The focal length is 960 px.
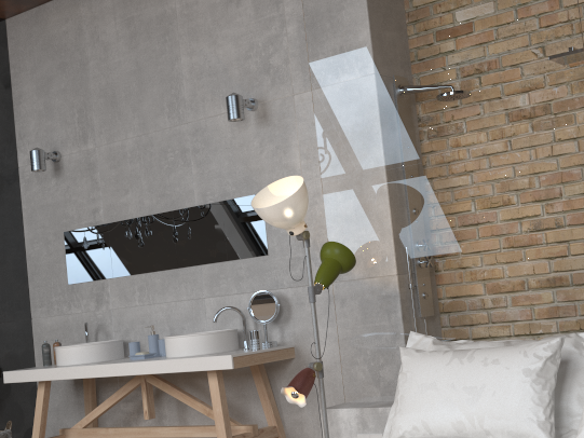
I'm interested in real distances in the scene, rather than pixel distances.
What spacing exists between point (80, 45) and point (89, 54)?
11 centimetres

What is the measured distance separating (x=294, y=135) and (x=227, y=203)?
0.65 metres

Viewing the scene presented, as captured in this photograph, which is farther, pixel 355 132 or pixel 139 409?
pixel 139 409

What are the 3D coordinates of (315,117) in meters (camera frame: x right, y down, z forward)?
(0.12, -0.51, 4.80)

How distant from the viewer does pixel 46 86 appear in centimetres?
706

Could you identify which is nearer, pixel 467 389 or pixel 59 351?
pixel 467 389

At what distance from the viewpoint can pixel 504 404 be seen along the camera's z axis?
349 cm

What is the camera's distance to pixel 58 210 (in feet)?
22.9

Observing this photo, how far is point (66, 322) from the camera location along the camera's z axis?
691cm

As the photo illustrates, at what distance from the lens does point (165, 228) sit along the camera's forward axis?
631 cm

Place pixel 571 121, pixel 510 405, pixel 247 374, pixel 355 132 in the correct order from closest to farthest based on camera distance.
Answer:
pixel 510 405
pixel 571 121
pixel 355 132
pixel 247 374

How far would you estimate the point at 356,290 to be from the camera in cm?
464

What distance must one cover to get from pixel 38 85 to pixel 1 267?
135cm

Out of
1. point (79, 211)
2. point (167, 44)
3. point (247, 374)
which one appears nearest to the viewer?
point (247, 374)

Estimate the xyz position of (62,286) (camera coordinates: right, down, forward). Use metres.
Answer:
(-1.64, 0.48, 6.94)

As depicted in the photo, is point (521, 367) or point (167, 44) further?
point (167, 44)

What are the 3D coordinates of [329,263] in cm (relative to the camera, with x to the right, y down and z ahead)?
(18, 21, 445)

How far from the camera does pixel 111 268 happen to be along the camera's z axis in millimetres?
6620

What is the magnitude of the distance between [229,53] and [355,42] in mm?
1514

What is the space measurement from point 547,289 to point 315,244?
71.4 inches

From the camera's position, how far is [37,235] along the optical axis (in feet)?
23.3

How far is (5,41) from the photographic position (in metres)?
7.33

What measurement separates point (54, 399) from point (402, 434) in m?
3.91
